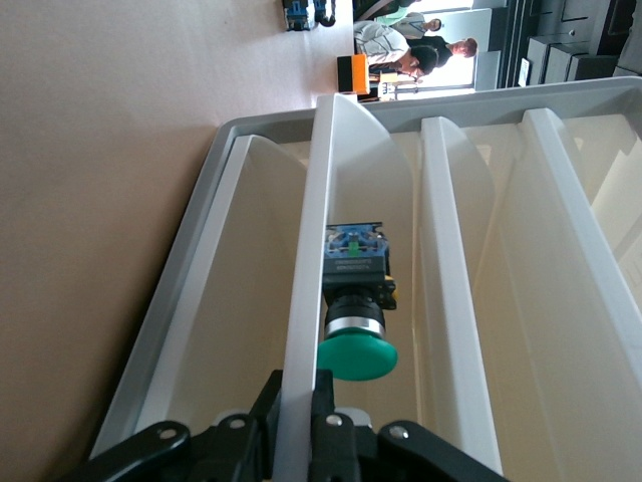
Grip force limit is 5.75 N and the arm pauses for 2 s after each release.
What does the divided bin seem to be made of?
It seems to be made of plastic.
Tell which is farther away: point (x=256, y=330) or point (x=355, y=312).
point (x=256, y=330)
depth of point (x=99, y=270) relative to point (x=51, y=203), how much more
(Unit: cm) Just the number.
2.3
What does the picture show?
A robot gripper is over a pale, divided bin holding a push button with a green cap, with people in the background.
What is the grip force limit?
The grip force limit is 5.75 N.
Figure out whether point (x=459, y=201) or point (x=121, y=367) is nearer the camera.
point (x=121, y=367)
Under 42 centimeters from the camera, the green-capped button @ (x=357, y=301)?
Yes.
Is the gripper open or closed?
The gripper looks open, with its two fingers apart on either side of a divider.
